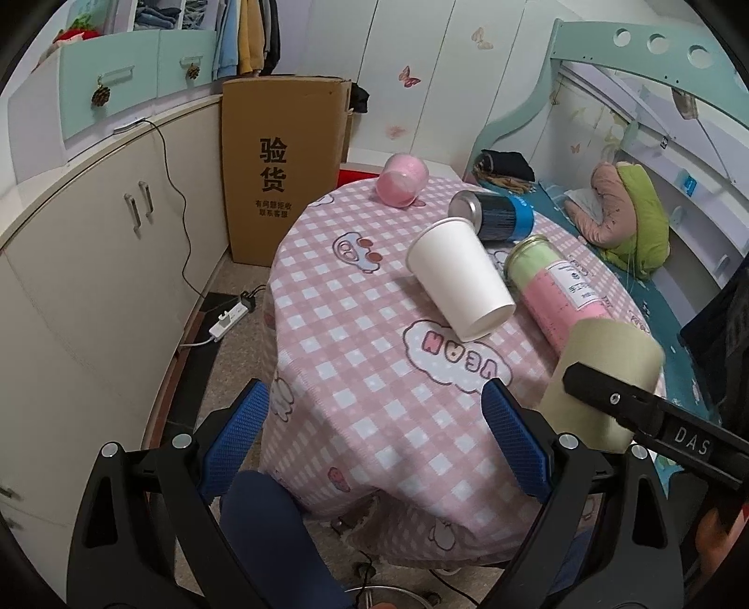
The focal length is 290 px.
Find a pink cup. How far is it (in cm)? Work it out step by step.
Location: (404, 176)
Edge pixels: (382, 171), (421, 191)
Apparent span = √((421 − 382)² + (191 − 171)²) = 44 px
True span ≈ 5.7 cm
Distance from the camera = focal length × true span ÷ apparent span = 290 × 5.7 ÷ 44 = 37.6 cm
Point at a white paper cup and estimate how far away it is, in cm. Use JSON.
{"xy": [448, 258], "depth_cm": 22.2}
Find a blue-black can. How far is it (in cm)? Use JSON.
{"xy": [497, 216], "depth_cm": 31.4}
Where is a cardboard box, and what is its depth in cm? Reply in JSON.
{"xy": [282, 125], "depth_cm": 82.0}
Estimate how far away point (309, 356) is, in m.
0.199
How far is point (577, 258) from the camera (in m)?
0.408
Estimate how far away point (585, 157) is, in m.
1.450
